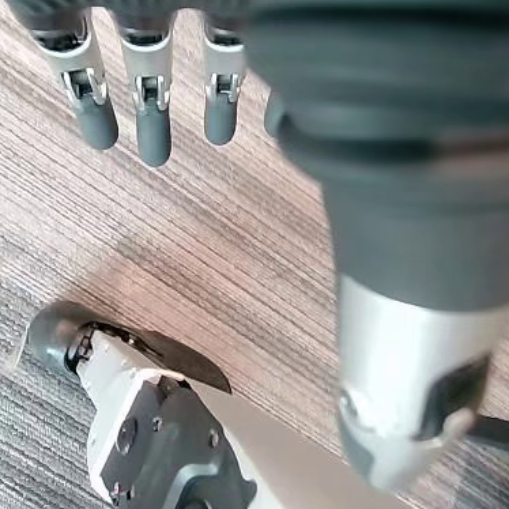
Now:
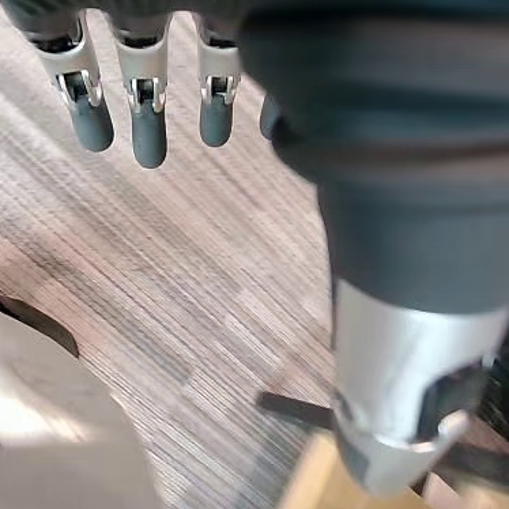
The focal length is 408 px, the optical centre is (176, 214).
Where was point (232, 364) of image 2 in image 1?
hidden
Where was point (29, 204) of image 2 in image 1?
[145, 216]
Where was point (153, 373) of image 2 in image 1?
[316, 396]
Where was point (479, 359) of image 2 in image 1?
on the gripper
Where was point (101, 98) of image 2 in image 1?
on the gripper
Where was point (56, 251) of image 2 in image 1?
[183, 266]
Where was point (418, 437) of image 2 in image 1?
on the gripper
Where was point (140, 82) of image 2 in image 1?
on the gripper
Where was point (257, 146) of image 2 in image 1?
hidden
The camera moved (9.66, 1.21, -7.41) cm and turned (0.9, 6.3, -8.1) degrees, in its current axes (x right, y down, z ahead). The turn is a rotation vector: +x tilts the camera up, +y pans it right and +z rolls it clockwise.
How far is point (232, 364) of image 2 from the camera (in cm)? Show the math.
In image 1: hidden, so can't triangulate
Depth by eye: about 54.0 cm
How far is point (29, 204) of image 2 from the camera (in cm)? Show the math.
In image 1: (145, 216)
Lens distortion: small
Without the rotation = (145, 216) rotated by (-0.9, -6.3, 8.1) degrees = (99, 215)
Shift in x = 99 - 29 = 70 px
Pixels from centre = 99 - 176 = -77 px
Depth = (focal length * move right - pixels from centre * move ahead) / shift = (408 * 9.66 - (-77) * (-7.41)) / 70 = (3941.28 - 570.57) / 70 = 3370.71 / 70 = 48.2 cm
